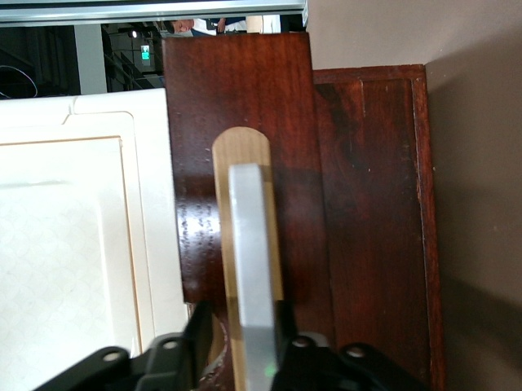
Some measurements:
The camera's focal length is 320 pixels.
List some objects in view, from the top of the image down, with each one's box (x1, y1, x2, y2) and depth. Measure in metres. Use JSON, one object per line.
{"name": "dark brown wooden door", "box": [164, 33, 445, 391], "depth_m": 0.240}
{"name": "white cabinet door", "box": [0, 92, 187, 390], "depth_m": 0.247}
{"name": "white door handle", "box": [229, 164, 277, 391], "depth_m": 0.136}

